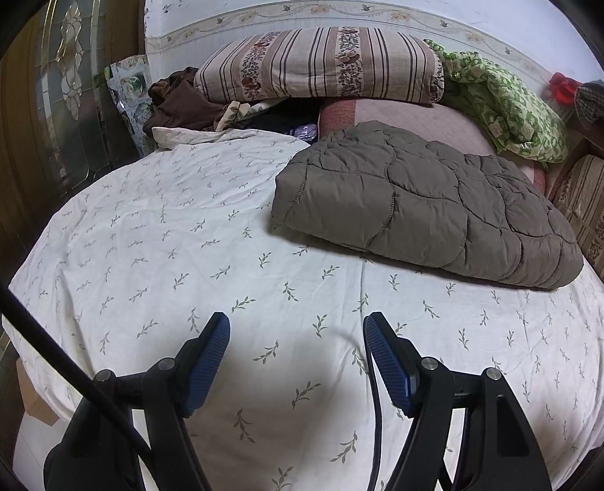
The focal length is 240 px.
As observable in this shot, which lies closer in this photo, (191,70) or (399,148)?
(399,148)

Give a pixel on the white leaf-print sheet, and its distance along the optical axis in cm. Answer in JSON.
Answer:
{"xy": [165, 234], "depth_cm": 30.4}

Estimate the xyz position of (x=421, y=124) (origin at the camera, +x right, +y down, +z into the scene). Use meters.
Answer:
(0.328, -0.333, 0.533)

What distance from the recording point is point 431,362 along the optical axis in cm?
6.6

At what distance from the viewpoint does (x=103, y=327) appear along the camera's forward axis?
0.563 ft

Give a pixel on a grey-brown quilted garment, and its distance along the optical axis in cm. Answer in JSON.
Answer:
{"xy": [423, 203], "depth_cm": 23.3}

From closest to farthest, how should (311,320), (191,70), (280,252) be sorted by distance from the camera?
(311,320) → (280,252) → (191,70)

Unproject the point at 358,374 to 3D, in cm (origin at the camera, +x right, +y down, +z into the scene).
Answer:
(4.7, 10.5, 17.0)

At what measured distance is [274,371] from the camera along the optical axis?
0.172 m

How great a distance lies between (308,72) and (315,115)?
0.509 ft

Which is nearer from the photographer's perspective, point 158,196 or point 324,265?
point 324,265

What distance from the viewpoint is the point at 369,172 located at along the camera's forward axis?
9.81 inches

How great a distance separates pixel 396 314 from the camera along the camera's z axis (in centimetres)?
22.2

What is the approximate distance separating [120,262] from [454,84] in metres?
0.989

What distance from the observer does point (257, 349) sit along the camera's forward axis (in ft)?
0.614

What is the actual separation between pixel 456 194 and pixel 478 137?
49.0cm

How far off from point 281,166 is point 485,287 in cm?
44.9

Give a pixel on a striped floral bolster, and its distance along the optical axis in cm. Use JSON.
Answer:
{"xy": [319, 64], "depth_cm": 51.0}

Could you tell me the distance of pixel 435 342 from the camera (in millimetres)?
191

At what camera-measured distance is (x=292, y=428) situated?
5.26 inches
